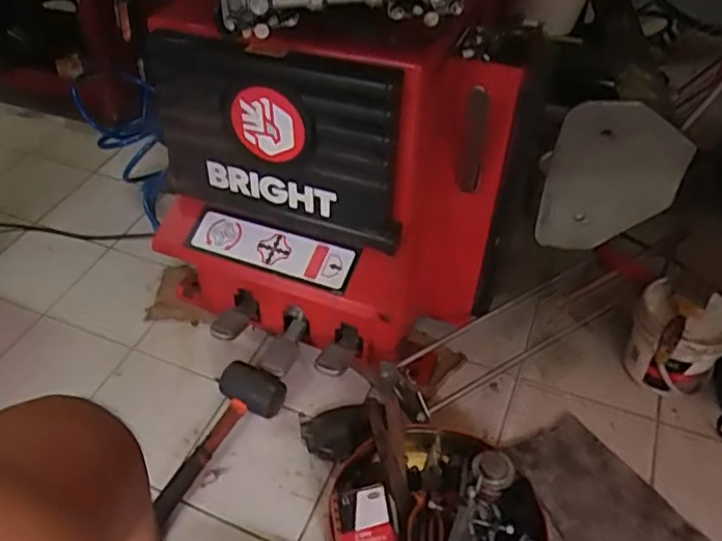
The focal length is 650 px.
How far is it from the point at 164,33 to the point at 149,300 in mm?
527

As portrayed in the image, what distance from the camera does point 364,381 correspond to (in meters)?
1.01

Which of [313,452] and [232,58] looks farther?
[313,452]

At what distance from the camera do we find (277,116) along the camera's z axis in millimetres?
778

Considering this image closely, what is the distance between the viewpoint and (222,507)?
86.8 cm

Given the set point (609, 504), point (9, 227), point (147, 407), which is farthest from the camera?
point (9, 227)

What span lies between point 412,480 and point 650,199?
1.645 feet

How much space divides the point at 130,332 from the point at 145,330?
1.12 inches

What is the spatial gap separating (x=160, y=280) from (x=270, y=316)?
258 mm

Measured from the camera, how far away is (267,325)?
1.08 m

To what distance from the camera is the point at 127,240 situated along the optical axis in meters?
1.24

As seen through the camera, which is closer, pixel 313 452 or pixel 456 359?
pixel 313 452

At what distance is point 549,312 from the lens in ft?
3.52

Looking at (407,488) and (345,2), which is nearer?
(345,2)

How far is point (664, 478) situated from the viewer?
3.075ft

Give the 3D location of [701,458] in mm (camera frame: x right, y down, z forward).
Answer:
(469, 263, 969)

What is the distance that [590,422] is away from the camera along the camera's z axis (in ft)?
3.22

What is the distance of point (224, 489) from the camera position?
884 mm

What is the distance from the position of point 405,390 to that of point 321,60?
0.45m

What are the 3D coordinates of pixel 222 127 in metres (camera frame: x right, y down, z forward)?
(-0.179, -0.184, 0.825)

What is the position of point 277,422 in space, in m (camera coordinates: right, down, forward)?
(-0.126, 0.228, 0.962)

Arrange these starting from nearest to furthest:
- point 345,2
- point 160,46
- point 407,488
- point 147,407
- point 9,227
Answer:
point 345,2 → point 160,46 → point 407,488 → point 147,407 → point 9,227

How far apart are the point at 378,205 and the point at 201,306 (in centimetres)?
46.0
